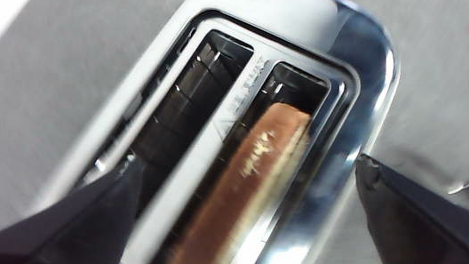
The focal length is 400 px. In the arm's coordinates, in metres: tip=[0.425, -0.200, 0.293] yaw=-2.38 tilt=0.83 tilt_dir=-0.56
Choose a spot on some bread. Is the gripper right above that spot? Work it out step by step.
Bread: pixel (247, 193)
Where the gripper would land: (295, 209)
Error right in the image ≈ -0.013 m
Error up in the image ≈ 0.002 m
Image right, in the arm's axes = (cos(yaw), sin(yaw)) = (cos(-2.38), sin(-2.38)) = (-0.724, -0.690)
Image up, in the arm's axes = (-sin(yaw), cos(yaw)) = (0.690, -0.724)
Move = error right × image right + error up × image up = -0.013 × (-0.724, -0.690) + 0.002 × (0.690, -0.724) = (0.011, 0.008) m
Target = tip + move = (0.425, -0.200) + (0.011, 0.008) = (0.436, -0.192) m
Length of the move = √(0.011² + 0.008²) = 0.014 m
Lined up (within 0.02 m)? 0.014 < 0.02, so yes
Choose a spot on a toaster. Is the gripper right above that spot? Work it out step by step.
Toaster: pixel (270, 7)
Where the gripper would land: (295, 209)
Error right in the image ≈ -0.009 m
Error up in the image ≈ 0.130 m
Image right, in the arm's axes = (cos(yaw), sin(yaw)) = (cos(-2.38), sin(-2.38)) = (-0.724, -0.690)
Image up, in the arm's axes = (-sin(yaw), cos(yaw)) = (0.690, -0.724)
Move = error right × image right + error up × image up = -0.009 × (-0.724, -0.690) + 0.130 × (0.690, -0.724) = (0.096, -0.088) m
Target = tip + move = (0.425, -0.200) + (0.096, -0.088) = (0.521, -0.288) m
Length of the move = √(0.096² + (-0.088)²) = 0.130 m
Lined up (within 0.02 m)? 0.130 ≥ 0.02, so no
